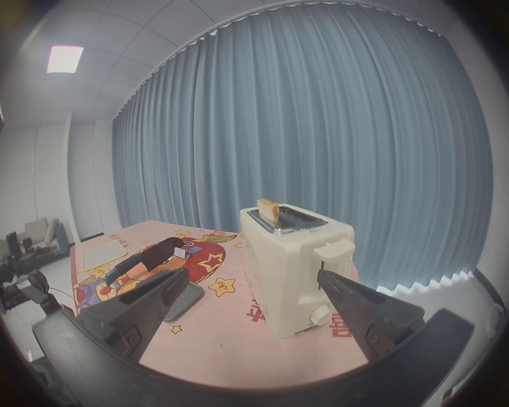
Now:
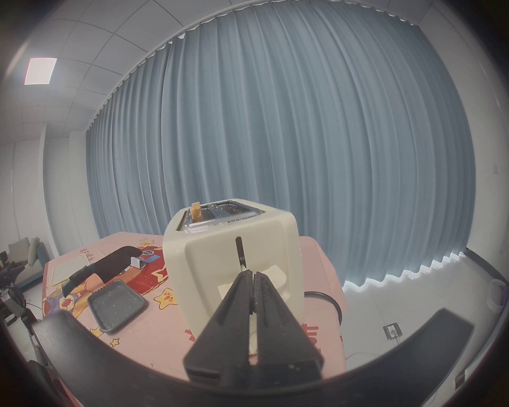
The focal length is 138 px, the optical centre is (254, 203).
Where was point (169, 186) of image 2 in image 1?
[199, 180]
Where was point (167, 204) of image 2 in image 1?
[195, 197]
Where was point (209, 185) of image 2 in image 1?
[239, 182]
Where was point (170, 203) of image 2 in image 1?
[198, 196]
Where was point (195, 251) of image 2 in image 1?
[304, 250]
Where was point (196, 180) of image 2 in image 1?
[226, 177]
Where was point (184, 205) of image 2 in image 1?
[212, 200]
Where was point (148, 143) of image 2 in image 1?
[180, 137]
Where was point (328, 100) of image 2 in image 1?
[360, 110]
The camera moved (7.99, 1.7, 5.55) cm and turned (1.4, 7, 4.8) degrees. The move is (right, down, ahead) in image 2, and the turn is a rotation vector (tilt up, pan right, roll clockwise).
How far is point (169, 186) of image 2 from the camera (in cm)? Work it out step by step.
Match in image 1: (199, 180)
Lens distortion: too large to triangulate
Depth ≈ 108.7 cm
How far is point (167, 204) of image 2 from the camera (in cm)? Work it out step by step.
Match in image 1: (195, 197)
Lens distortion: too large to triangulate
Depth ≈ 115.5 cm
